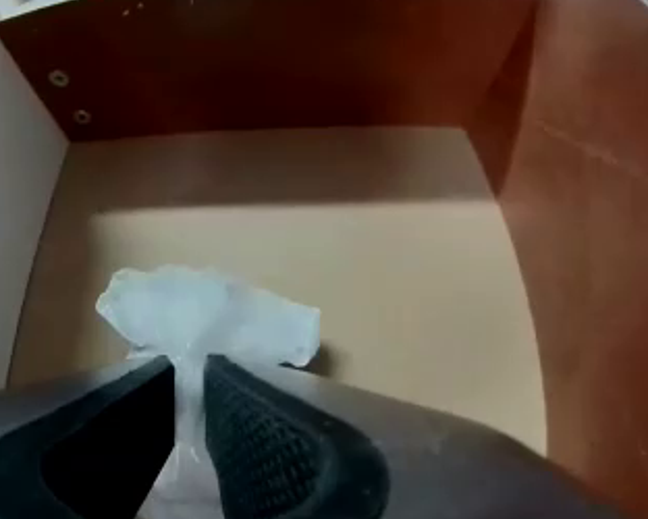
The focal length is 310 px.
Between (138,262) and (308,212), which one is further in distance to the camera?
(308,212)

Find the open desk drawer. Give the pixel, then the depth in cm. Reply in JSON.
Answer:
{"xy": [354, 233], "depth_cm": 17.0}

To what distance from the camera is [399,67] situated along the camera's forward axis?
0.16m

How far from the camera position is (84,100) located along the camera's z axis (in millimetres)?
125

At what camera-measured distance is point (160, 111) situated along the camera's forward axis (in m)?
0.15

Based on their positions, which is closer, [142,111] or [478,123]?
[142,111]

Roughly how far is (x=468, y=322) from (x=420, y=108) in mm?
121

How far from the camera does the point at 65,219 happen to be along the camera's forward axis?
0.449 feet

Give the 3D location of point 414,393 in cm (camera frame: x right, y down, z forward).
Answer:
(4.4, 6.1, 15.3)

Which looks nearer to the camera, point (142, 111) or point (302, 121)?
point (142, 111)

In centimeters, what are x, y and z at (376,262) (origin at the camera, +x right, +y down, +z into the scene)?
(2.6, 0.2, 16.8)

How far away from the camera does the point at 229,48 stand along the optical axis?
124 mm

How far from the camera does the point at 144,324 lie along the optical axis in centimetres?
11.0

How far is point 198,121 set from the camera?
0.535 feet

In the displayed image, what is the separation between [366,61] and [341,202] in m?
0.07

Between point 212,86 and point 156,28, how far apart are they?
1.72 inches

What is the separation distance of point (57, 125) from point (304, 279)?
0.586ft

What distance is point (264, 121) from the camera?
0.17m
